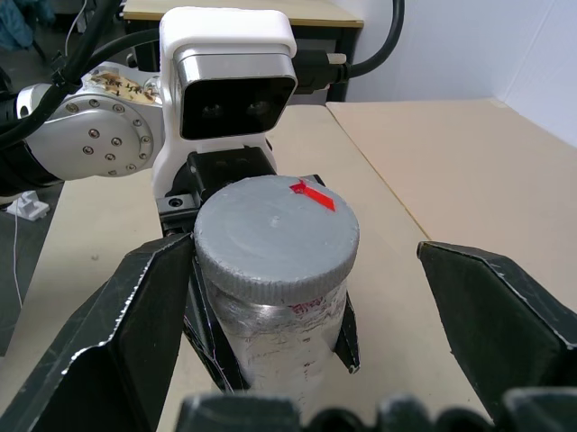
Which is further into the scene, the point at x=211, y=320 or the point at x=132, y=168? the point at x=132, y=168
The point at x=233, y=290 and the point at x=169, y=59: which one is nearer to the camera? the point at x=233, y=290
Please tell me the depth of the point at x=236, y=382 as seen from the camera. 11.8 centimetres
